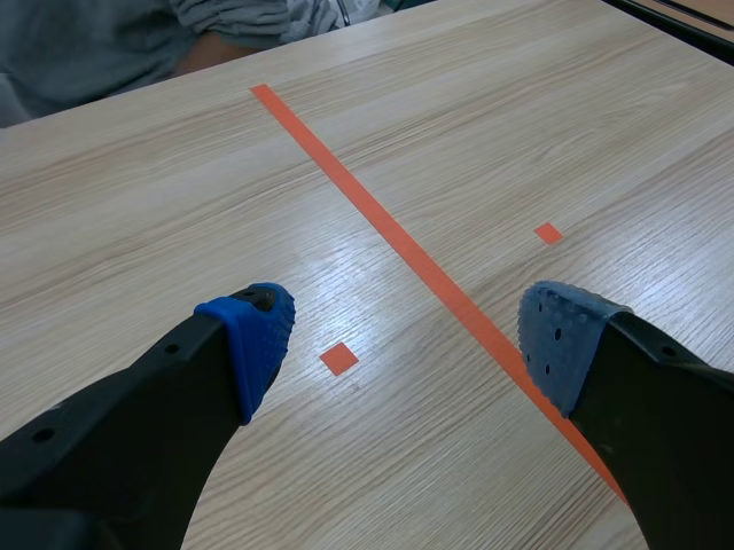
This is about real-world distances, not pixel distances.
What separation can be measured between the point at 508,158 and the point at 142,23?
1.664 feet

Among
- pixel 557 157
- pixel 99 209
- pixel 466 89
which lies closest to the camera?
pixel 99 209

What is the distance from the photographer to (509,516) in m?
0.27

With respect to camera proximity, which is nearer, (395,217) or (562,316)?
(562,316)

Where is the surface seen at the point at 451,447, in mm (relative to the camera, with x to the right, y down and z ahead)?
(51, 104, 286)

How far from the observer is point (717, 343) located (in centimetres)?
32.9

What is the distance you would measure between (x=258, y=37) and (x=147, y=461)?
0.63m

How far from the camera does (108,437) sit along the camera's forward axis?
68mm

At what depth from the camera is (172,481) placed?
84 millimetres

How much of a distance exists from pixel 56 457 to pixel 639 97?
0.58 m

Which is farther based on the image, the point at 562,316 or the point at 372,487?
the point at 372,487

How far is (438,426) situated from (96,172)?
14.68 inches

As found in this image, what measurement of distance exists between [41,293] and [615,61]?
0.63 meters

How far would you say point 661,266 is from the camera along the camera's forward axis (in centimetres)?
36.5

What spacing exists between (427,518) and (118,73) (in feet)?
2.10

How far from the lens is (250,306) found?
0.341 feet

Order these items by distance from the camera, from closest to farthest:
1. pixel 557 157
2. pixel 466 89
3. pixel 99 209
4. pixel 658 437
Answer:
pixel 658 437 < pixel 99 209 < pixel 557 157 < pixel 466 89

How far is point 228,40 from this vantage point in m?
0.59

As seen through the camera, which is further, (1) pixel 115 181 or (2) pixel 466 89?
(2) pixel 466 89

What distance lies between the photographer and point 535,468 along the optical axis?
0.919 feet

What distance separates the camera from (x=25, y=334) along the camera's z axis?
1.054 ft

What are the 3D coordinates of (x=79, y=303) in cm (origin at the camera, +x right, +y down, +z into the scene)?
(-21.9, 1.5, 33.6)

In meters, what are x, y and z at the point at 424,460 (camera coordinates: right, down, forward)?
(0.034, 0.111, 0.282)
